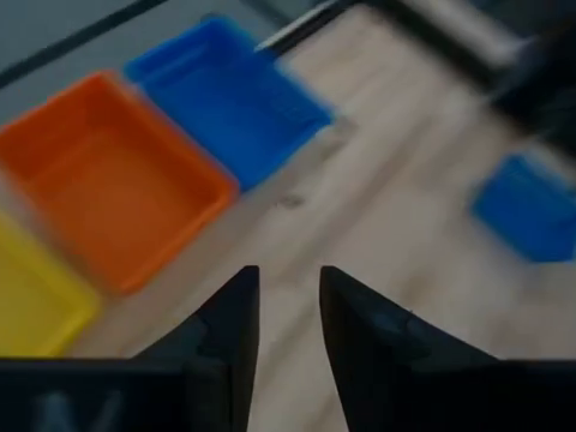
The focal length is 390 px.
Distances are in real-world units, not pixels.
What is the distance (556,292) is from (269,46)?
1.879 feet

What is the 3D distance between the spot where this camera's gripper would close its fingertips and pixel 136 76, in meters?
0.298

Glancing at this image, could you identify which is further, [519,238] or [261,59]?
[519,238]

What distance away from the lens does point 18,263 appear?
1.223ft

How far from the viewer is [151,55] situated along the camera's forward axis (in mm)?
327

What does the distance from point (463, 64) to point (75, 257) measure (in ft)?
2.403

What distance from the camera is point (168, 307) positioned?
448mm

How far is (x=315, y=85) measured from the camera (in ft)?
2.090

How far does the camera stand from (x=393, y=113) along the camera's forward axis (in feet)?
2.151

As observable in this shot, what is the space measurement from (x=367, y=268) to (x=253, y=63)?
0.302 m

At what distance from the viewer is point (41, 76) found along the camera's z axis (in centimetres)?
143.4

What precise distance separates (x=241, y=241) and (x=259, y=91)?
0.639 feet

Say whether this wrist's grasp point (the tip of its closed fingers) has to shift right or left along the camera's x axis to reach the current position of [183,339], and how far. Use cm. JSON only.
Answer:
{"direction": "left", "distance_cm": 2.0}

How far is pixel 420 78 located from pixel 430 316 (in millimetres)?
420

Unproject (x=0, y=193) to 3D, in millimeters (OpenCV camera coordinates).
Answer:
(-345, -27, 438)

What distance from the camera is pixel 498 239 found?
602 millimetres

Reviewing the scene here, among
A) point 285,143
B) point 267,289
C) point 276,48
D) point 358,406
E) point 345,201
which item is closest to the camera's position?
point 358,406

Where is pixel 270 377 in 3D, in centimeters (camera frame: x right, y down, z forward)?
(-2.1, 18.7, 44.6)

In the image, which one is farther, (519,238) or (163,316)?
(519,238)

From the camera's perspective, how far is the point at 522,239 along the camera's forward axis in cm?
60.7

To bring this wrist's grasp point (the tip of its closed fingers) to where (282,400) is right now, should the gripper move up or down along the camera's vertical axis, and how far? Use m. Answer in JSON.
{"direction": "down", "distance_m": 0.190}

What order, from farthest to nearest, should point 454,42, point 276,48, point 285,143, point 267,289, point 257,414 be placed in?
point 454,42 → point 276,48 → point 267,289 → point 257,414 → point 285,143

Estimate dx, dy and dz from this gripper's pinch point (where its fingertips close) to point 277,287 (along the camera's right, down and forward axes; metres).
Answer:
(-0.016, 0.070, 0.381)

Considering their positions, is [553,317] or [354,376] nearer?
[354,376]

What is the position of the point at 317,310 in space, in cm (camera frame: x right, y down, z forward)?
(3.6, 11.8, 49.1)

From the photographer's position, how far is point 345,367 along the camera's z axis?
0.285 feet

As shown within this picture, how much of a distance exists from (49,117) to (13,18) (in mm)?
1691
